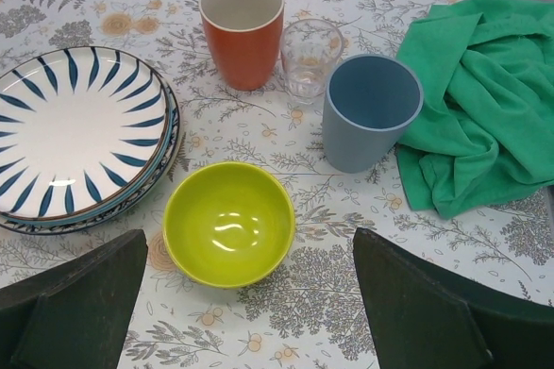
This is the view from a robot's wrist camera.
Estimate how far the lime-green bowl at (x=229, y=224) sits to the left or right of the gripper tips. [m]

0.020 to the left

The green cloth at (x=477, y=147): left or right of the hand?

right

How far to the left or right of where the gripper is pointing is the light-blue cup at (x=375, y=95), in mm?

115 to the right

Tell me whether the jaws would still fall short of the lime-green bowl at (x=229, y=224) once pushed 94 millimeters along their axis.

Yes.

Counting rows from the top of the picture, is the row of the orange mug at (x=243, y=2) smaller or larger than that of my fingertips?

Smaller.

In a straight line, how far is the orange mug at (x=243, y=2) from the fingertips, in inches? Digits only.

12.4

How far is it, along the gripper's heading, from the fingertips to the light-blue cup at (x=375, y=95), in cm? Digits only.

20.8

